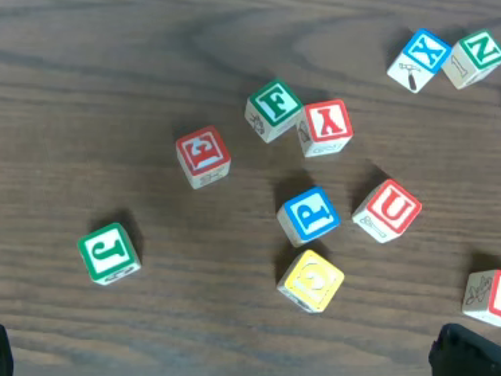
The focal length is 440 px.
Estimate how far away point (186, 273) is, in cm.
31.0
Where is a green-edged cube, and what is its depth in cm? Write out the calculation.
Pixel: (109, 254)
Edge pixels: (98, 231), (120, 279)
Apparent size = √((120 − 98)² + (279 − 231)²) = 53 px
True size ≈ 3.4 cm
Distance = focal length × true size / apparent size = 440 × 3.4 / 53 = 28.2 cm
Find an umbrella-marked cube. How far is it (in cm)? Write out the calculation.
Pixel: (273, 109)
Edge pixels: (251, 126), (293, 94)
Apparent size = √((293 − 251)² + (126 − 94)²) = 53 px
True size ≈ 3.8 cm
Distance = focal length × true size / apparent size = 440 × 3.8 / 53 = 31.5 cm
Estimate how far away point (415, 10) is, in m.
0.38
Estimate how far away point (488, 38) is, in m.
0.34
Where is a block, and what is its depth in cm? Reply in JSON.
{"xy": [500, 301], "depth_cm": 28.4}
